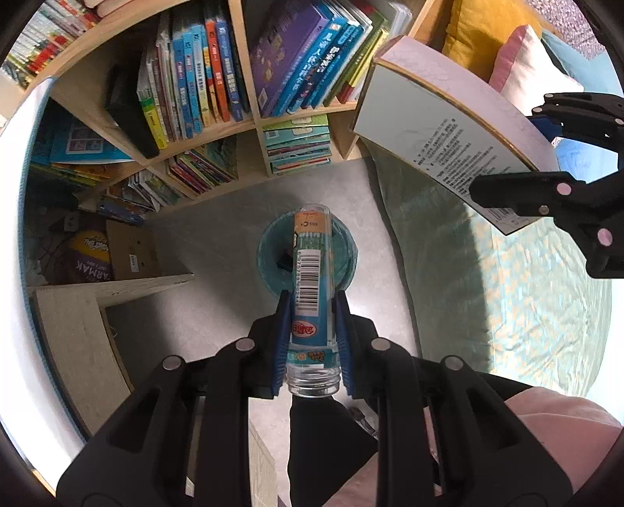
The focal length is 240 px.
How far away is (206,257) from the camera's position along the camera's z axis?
0.787 meters

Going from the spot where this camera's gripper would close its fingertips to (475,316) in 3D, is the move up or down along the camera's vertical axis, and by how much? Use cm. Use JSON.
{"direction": "down", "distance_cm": 14.2}

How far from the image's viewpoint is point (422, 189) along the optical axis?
0.572 meters

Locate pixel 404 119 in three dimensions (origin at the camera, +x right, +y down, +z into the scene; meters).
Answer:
(0.039, -0.052, 0.086)

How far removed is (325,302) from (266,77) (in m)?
0.487

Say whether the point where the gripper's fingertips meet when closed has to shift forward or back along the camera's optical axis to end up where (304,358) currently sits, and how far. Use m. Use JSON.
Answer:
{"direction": "back", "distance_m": 0.036}

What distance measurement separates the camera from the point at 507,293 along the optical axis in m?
0.412

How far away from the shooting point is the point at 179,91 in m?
0.303

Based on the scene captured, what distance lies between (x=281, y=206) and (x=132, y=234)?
1.745 feet

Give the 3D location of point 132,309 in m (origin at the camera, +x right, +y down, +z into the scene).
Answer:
(-0.704, 0.255, 0.723)

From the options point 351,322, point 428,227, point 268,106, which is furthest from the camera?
point 428,227

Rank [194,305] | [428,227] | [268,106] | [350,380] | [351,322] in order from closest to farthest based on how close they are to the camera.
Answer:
[350,380]
[351,322]
[268,106]
[428,227]
[194,305]

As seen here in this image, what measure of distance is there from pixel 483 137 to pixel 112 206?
0.833 meters

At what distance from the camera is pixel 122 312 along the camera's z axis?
0.714 m

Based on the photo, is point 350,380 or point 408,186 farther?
point 408,186

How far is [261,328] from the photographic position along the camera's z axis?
8.6 centimetres

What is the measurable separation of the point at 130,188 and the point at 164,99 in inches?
14.75

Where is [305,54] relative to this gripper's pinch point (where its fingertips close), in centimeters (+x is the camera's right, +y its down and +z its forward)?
(-1.2, -34.9, 17.6)

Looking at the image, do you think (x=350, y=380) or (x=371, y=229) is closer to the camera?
(x=350, y=380)

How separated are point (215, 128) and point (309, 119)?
10.33 inches

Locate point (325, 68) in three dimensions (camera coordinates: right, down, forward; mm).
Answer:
(24, -325, 360)

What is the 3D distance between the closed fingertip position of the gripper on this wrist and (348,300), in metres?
0.725

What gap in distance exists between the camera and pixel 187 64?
25.7 centimetres

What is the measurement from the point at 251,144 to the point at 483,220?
2.564 feet

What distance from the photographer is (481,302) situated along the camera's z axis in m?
0.447

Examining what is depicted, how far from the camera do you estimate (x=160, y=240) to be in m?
0.767
